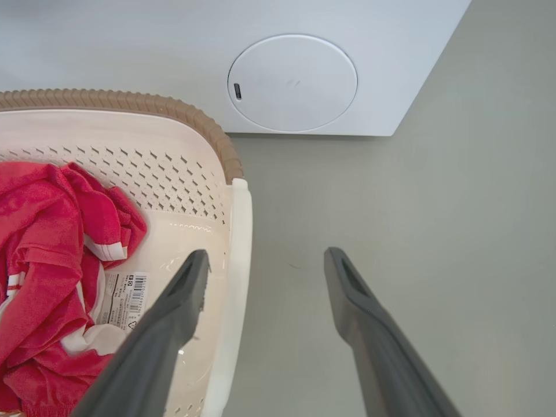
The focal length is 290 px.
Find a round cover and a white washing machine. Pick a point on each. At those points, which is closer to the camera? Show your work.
Round cover: at (292, 82), depth ≈ 27.3 cm
White washing machine: at (122, 46), depth ≈ 24.6 cm
Comparison: 24.6 < 27.3
Closer to the camera: white washing machine
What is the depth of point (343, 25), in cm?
22.3
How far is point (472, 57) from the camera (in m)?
0.397
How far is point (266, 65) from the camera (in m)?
0.260
